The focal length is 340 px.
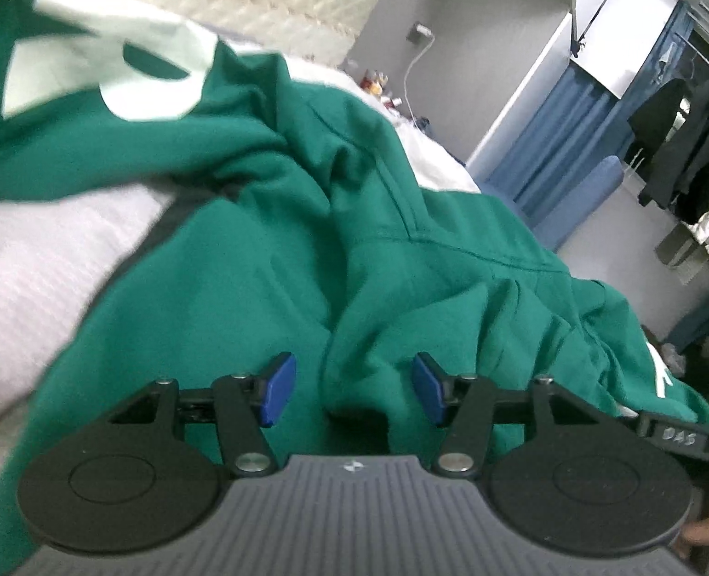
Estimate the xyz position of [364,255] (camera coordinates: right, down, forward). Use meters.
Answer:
(0.006, -0.020, 0.213)

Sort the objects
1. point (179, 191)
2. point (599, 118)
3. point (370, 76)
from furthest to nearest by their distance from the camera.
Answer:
point (599, 118), point (370, 76), point (179, 191)

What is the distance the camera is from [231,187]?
0.857 feet

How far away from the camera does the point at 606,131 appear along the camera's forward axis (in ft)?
4.488

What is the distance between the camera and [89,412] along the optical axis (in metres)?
0.085

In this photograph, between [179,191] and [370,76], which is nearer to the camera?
[179,191]

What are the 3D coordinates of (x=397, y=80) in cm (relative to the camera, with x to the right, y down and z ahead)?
(17.3, -84.0, 120.2)

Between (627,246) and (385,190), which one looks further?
(627,246)

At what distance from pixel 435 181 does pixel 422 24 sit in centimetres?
97.2

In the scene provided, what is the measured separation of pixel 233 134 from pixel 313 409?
8.25 inches

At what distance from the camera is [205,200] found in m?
0.209

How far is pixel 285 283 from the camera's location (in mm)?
200

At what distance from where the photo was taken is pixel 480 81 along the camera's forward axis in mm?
1061

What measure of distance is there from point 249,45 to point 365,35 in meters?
0.767

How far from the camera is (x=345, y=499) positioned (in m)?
0.053

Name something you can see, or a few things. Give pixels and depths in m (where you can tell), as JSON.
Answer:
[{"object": "white textured bedspread", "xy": [43, 267]}, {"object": "rail", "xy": [699, 53]}, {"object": "large crumpled green fleece hoodie", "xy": [272, 276], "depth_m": 0.194}]

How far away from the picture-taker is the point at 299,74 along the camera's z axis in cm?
38.5

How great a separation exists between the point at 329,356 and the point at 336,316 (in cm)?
3.5
